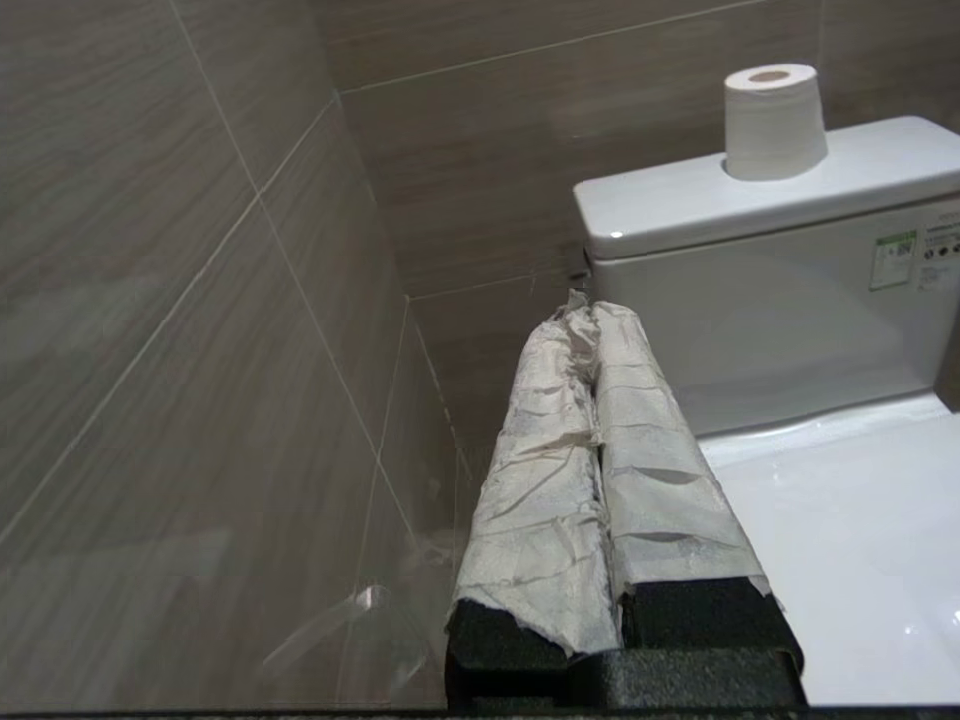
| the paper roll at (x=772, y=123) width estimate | 4.1 inches |
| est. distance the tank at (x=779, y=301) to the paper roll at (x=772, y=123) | 7.5 inches |
